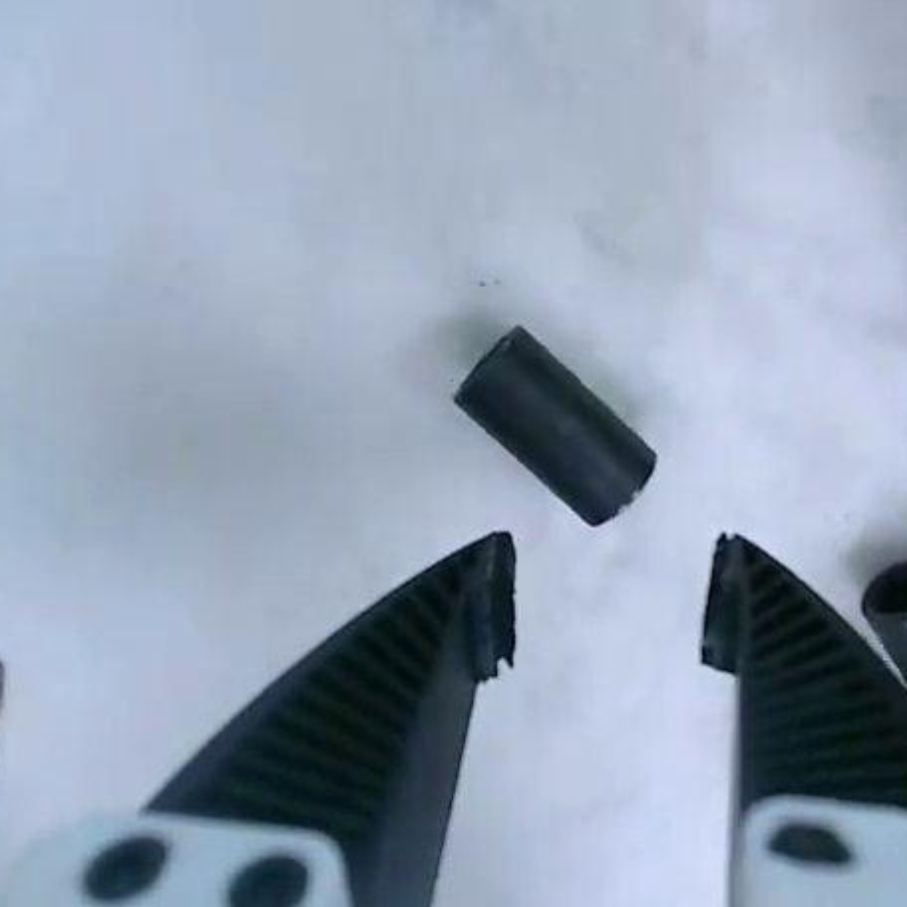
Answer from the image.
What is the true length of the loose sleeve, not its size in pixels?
From one end to the other, the loose sleeve is roughly 3.7cm.
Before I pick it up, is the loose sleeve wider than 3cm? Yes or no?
no
